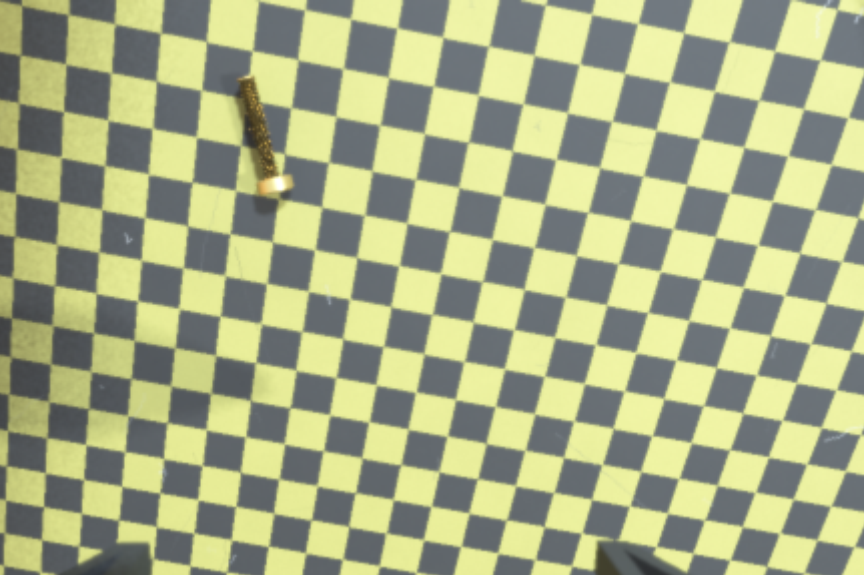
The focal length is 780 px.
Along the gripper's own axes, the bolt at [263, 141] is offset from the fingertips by 22 mm left, 56 mm up and 67 mm forward.
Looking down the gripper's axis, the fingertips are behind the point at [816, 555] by 66 mm.
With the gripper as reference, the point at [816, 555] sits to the right.
